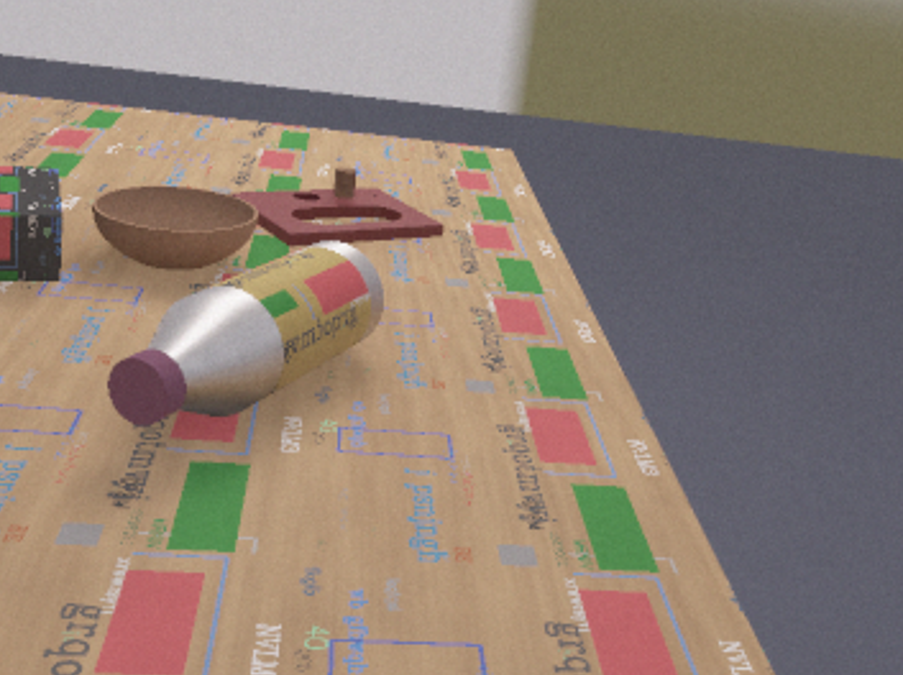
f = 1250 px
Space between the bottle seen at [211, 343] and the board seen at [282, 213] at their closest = 15.4 cm
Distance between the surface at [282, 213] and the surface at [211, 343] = 33.8 cm
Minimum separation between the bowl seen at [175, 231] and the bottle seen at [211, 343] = 8.4 cm
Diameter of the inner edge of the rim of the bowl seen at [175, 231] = 9.4 cm
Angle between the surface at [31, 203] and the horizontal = 1°
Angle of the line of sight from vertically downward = 69°
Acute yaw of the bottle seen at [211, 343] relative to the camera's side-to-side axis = 65°
